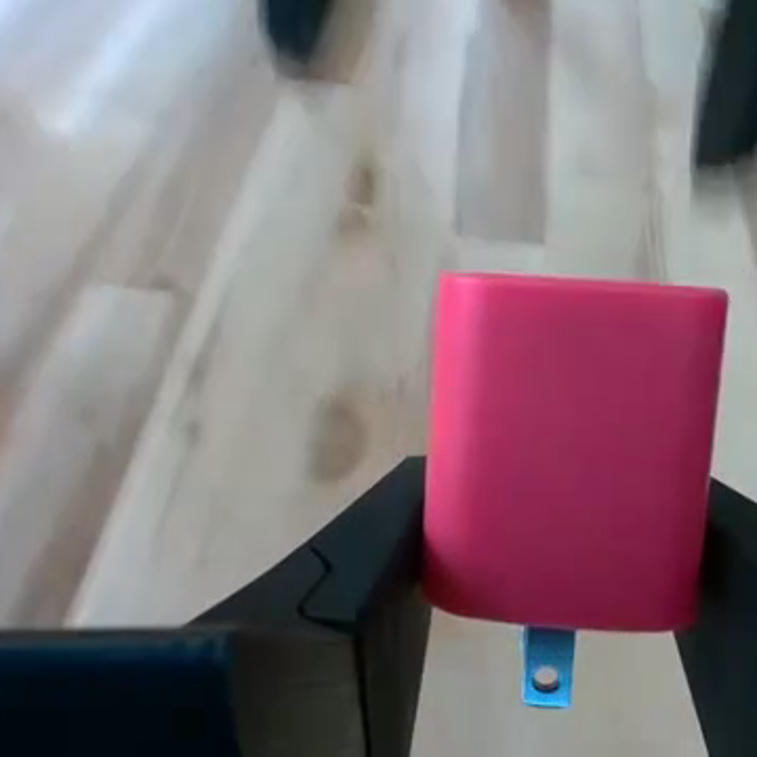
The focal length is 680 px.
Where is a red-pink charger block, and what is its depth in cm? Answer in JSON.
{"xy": [573, 358], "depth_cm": 7.2}
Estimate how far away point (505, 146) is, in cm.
32.3
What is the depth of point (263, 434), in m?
0.23
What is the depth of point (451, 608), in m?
0.08
